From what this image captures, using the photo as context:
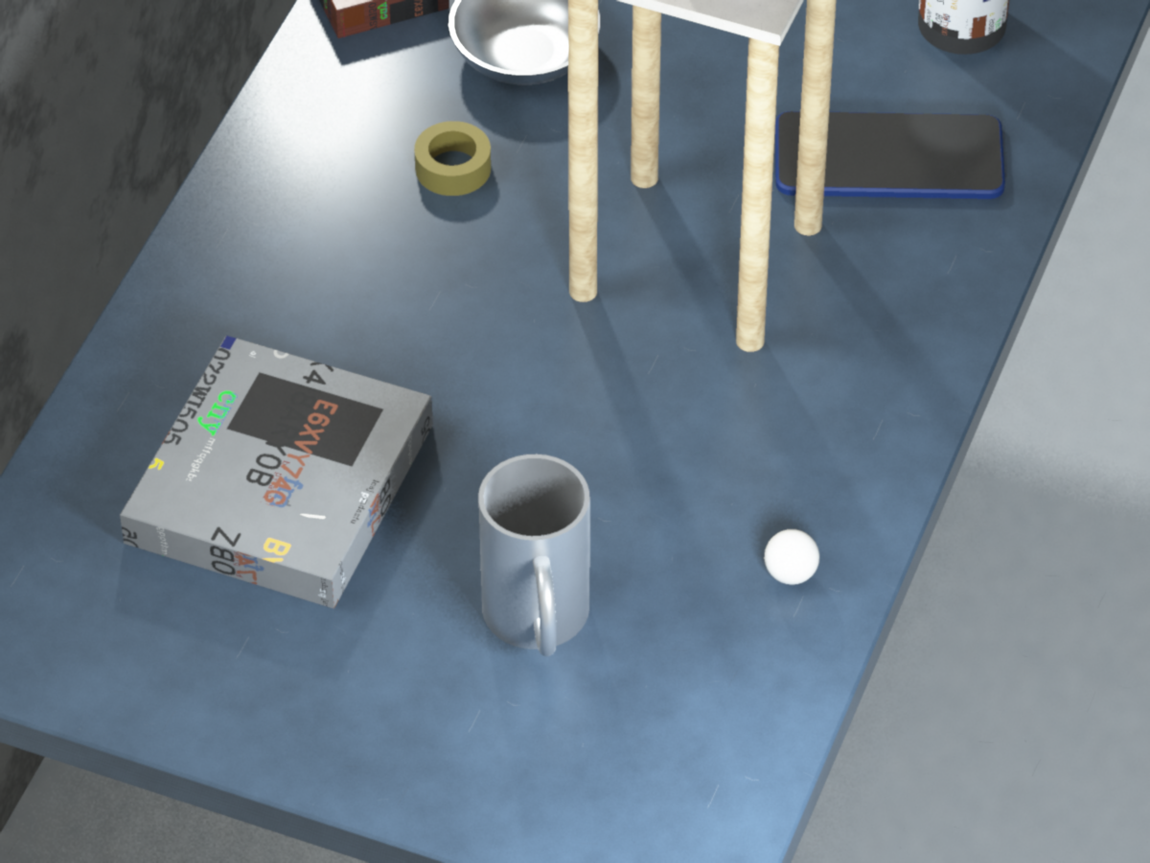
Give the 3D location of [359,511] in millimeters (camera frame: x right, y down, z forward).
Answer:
(-131, 49, 2532)

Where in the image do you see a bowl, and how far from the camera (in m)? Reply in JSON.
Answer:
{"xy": [513, 38], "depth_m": 2.834}

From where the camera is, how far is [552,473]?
2.469m

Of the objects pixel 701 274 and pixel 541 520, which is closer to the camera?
pixel 541 520

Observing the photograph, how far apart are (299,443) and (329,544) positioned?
0.271 ft

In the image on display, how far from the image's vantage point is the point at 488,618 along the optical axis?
250.5 centimetres

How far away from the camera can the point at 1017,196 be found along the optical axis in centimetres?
274.3

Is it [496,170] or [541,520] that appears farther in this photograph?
[496,170]

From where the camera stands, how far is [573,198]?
261.3 centimetres

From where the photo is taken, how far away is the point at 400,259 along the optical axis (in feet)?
8.882

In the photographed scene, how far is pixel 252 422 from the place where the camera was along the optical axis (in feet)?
8.460

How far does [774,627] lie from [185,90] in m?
0.971

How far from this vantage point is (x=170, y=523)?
99.48 inches

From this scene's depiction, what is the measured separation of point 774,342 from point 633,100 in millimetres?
185

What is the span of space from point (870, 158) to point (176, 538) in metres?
0.552

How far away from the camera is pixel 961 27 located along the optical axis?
280.9cm

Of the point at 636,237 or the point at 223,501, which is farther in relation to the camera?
the point at 636,237

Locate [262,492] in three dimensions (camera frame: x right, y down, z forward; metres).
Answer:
(-0.192, 0.037, 2.542)
